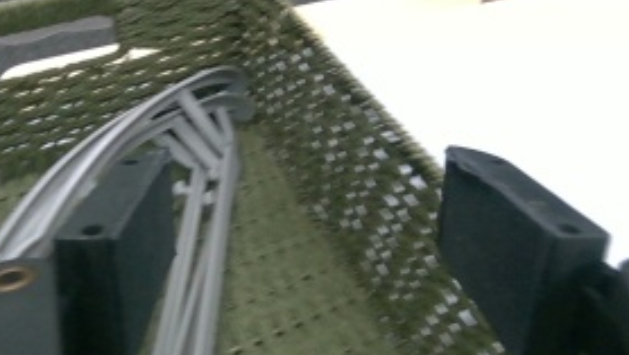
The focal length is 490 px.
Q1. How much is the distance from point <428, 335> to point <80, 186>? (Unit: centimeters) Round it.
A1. 19

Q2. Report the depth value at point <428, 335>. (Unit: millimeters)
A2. 245

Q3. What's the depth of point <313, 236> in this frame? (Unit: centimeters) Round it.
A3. 31

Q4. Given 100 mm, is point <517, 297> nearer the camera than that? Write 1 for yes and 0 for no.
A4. 1

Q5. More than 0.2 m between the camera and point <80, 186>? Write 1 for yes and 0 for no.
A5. 1

